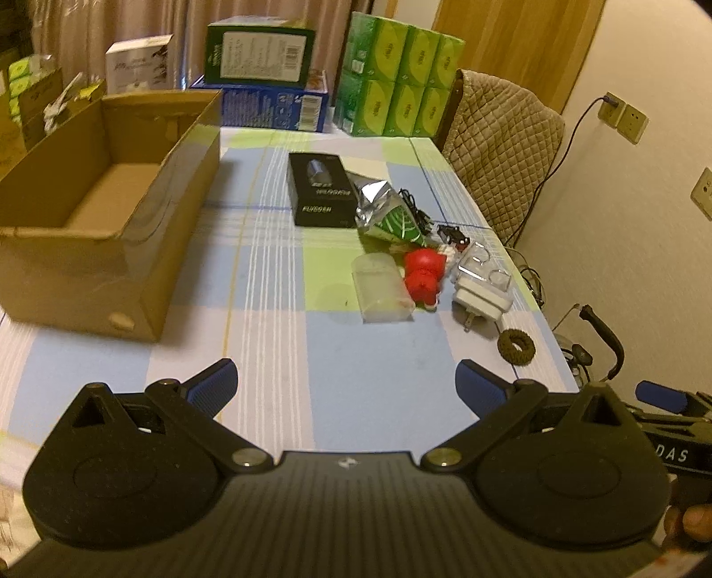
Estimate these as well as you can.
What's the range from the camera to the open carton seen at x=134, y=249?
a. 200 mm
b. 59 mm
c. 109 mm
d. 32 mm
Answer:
a.
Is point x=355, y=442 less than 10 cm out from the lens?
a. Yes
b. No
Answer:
b.
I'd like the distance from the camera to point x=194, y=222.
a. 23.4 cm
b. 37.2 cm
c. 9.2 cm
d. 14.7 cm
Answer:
b.
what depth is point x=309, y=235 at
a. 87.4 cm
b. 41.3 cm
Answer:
b.
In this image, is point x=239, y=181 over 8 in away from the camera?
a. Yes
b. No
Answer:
a.
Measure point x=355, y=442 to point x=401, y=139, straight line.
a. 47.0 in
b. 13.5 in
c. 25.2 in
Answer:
c.
